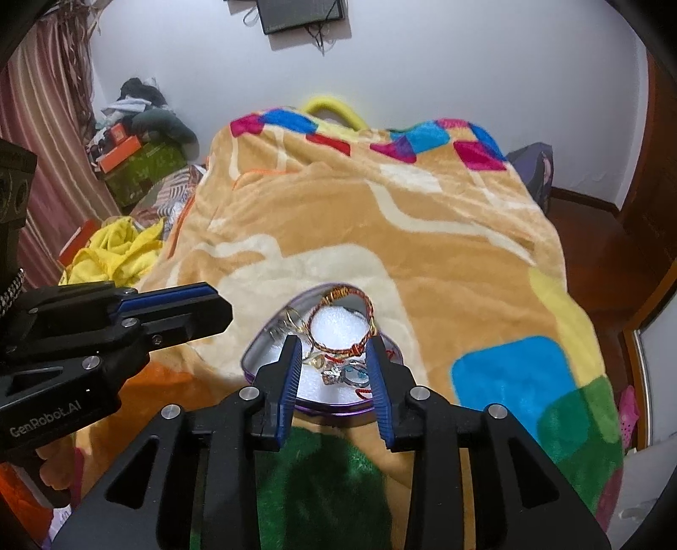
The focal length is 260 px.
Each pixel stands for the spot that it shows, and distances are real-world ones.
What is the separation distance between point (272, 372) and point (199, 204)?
533mm

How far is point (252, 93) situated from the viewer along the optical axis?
1139 mm

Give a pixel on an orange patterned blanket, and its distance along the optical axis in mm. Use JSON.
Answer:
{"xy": [381, 236], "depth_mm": 248}

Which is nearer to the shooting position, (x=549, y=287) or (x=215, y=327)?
(x=215, y=327)

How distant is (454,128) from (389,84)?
2.494 feet

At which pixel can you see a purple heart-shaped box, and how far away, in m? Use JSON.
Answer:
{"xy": [271, 344], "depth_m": 0.169}

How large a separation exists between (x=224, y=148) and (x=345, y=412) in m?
0.628

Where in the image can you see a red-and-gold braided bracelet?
(338, 319)

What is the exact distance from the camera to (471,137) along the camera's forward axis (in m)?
0.490

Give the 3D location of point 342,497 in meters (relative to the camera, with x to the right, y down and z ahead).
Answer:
(0.007, 0.123, 0.109)

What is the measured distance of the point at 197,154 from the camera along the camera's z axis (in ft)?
4.877

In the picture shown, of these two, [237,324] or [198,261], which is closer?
[237,324]

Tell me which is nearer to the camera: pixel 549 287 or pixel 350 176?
pixel 549 287

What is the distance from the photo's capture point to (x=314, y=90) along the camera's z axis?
1094 millimetres

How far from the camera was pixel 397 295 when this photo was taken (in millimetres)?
209

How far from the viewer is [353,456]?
12.4cm

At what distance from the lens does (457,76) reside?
0.859 metres

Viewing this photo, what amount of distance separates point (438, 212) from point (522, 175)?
3.653ft

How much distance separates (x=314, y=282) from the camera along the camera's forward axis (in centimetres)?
23.8

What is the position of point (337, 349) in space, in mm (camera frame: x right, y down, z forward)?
(5, 45, 167)
